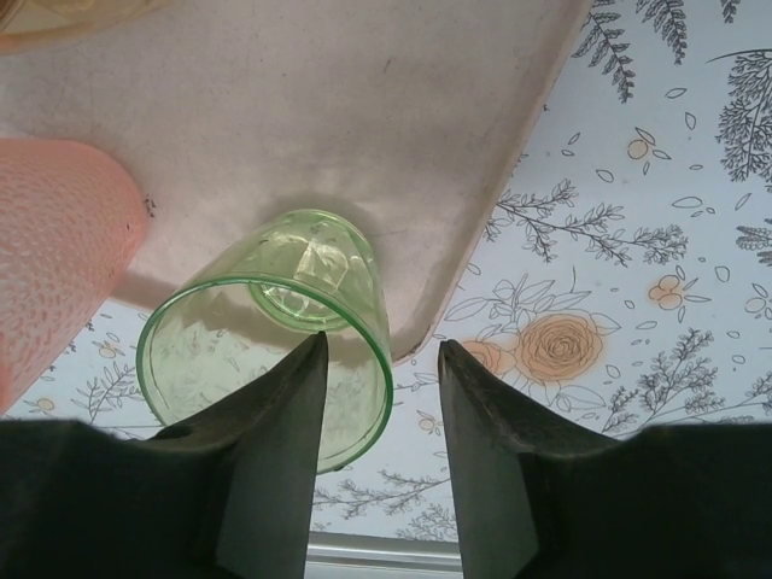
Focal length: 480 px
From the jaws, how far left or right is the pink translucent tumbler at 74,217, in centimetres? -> 9.4 centimetres left.
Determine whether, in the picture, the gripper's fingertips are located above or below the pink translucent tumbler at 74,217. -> Below.
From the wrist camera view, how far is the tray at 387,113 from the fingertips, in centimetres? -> About 8.5 centimetres.
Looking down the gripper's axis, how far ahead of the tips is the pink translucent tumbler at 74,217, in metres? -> About 0.026 metres.
